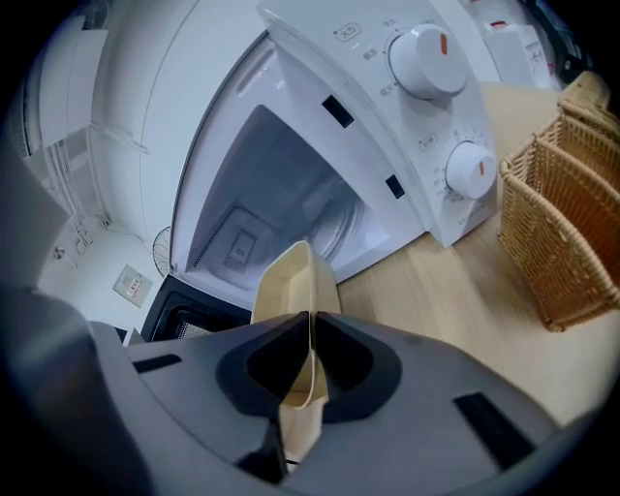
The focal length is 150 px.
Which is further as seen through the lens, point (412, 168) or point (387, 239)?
point (387, 239)

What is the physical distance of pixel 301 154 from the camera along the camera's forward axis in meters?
0.33

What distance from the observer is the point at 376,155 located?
0.10 m

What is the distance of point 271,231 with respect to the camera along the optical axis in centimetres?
47.3

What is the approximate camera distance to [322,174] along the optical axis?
14.56 inches

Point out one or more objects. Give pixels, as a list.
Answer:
- markings (347,31)

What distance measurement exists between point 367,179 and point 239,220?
399mm

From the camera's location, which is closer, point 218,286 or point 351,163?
point 351,163

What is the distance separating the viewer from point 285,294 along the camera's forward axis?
20.7cm

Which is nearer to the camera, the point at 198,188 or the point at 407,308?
the point at 198,188

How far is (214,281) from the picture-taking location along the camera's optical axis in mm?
256

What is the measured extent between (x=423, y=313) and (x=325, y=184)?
360mm

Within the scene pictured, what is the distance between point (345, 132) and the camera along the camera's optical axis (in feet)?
0.30

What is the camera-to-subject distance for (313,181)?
0.39m

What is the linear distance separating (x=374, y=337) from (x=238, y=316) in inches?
11.17

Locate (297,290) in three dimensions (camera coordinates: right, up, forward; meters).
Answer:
(-0.018, -0.062, 0.193)

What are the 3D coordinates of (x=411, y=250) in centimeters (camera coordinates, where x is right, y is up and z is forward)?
(14.0, -0.8, 18.3)

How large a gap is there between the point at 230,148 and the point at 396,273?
234 mm
